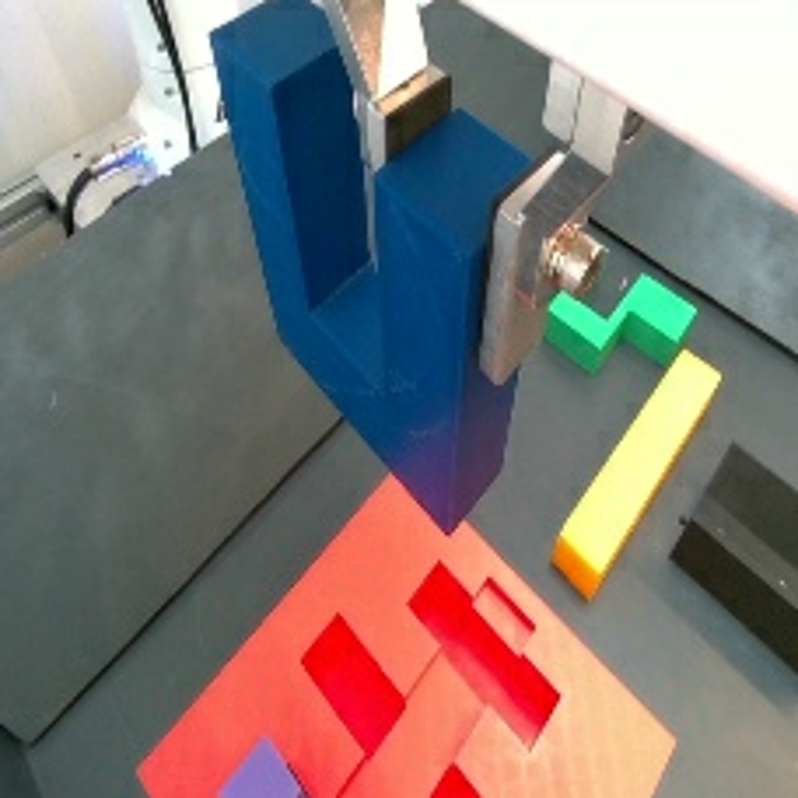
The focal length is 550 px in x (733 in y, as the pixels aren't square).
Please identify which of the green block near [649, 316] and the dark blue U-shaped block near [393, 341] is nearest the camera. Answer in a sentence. Between the green block near [649, 316] and the dark blue U-shaped block near [393, 341], the one closer to the camera is the dark blue U-shaped block.
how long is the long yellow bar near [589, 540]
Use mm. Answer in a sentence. The maximum extent of the long yellow bar near [589, 540] is roughly 198mm.
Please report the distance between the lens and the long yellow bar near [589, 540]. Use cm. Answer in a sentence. From the viewpoint of this photo, the long yellow bar near [589, 540] is 40.8cm away.
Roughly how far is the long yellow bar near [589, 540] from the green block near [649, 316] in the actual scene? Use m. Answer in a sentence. Measured point to point, the long yellow bar near [589, 540] and the green block near [649, 316] are 0.208m apart.
